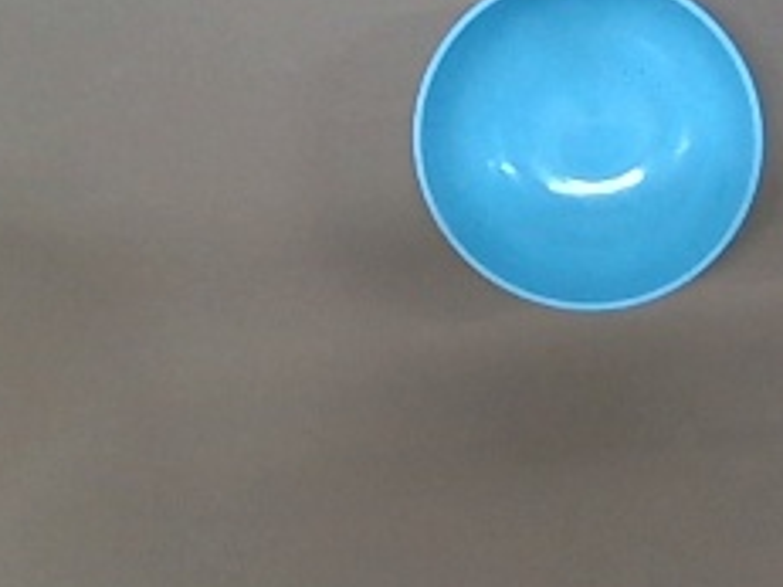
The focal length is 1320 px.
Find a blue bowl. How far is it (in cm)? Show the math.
Position in the image: (584, 110)
Opposite edges: (415, 139), (760, 139)
Apparent span = 760 - 415 = 345 px
Real span ~ 13.5 cm
Depth = focal length * real span / apparent span = 1320 * 13.5 / 345 = 51.7 cm
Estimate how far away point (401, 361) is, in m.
0.58
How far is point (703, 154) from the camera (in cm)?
53.3
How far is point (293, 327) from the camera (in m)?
0.58
